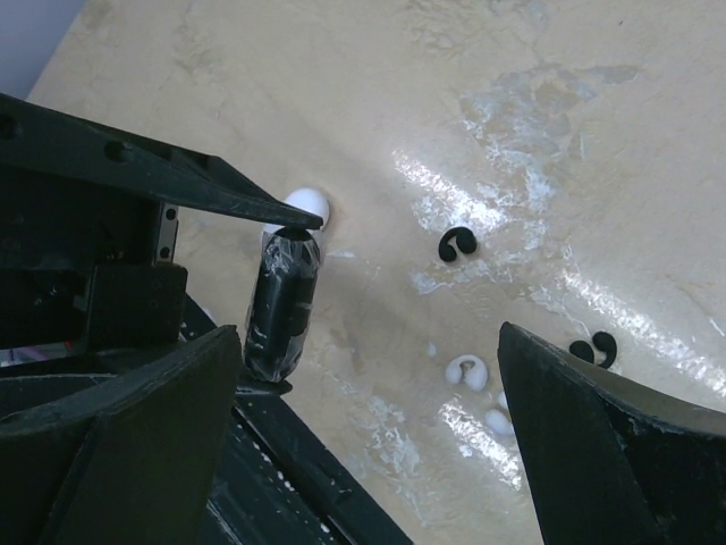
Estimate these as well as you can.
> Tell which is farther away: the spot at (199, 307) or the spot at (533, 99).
the spot at (199, 307)
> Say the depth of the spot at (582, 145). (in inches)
about 11.6 inches
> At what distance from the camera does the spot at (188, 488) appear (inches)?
about 4.2 inches
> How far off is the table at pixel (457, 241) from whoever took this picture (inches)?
about 12.1 inches
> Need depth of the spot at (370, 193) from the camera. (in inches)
about 13.7 inches
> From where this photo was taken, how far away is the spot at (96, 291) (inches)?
about 7.6 inches
